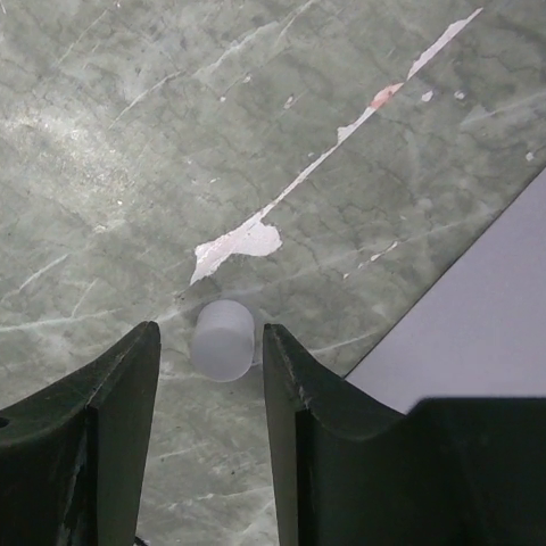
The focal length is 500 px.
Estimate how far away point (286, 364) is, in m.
0.10
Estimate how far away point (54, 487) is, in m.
0.06
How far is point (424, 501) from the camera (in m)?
0.04
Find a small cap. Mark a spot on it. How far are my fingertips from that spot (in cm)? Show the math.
Where the fingertips would meet: pixel (211, 333), depth ≈ 14.9 cm
Small cap: pixel (223, 337), depth ≈ 15.1 cm
Ahead = object depth − fingertip depth = 15.1 − 14.9 = 0.2 cm
Right of the fingertips ≈ 0.4 cm
Down from the fingertips ≈ 0.2 cm
Total distance = √(ahead² + right² + down²) = √(0.2² + 0.4² + 0.2²) = 0.5 cm
